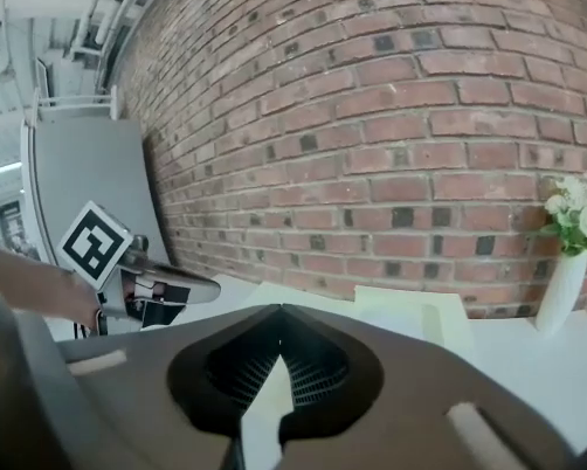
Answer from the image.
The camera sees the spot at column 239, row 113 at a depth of forty-two centimetres.
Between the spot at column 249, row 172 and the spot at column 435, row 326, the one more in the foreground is the spot at column 435, row 326.
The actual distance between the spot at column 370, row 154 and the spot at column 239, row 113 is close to thirty-seven centimetres.
